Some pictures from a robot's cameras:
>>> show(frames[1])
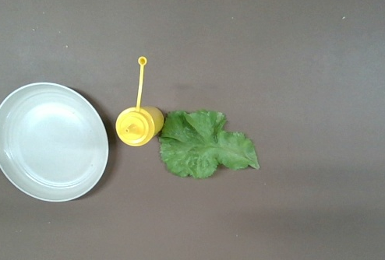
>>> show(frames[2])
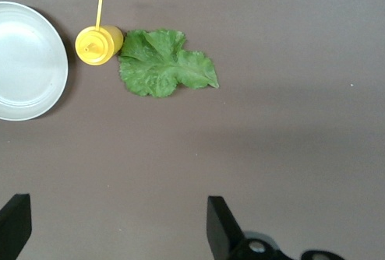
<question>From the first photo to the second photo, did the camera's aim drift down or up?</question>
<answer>down</answer>
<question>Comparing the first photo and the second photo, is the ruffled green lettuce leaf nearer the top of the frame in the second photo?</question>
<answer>yes</answer>
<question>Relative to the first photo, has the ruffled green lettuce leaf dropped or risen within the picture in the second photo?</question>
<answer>risen</answer>
